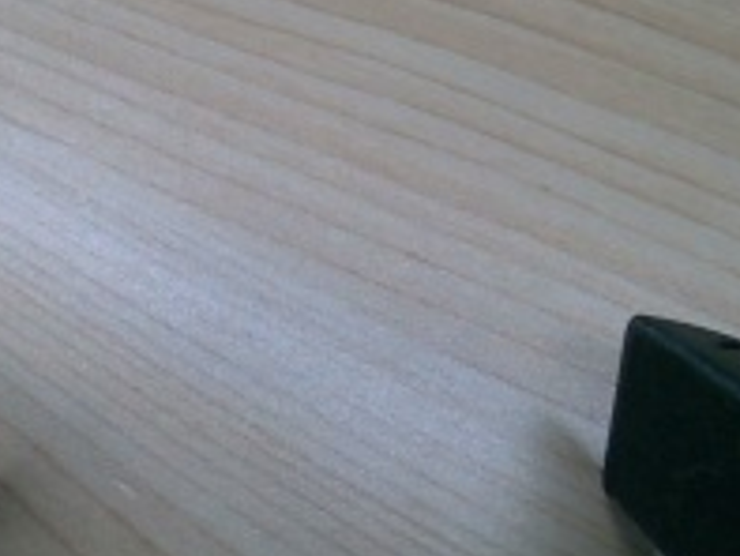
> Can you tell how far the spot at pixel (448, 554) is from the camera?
102 mm
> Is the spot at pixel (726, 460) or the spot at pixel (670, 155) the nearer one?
the spot at pixel (726, 460)
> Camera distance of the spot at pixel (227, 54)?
137 mm
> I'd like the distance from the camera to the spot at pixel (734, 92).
149 mm
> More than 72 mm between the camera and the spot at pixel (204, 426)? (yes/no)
yes
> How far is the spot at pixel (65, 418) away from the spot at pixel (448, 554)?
51 mm
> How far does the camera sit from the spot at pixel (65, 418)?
101 mm
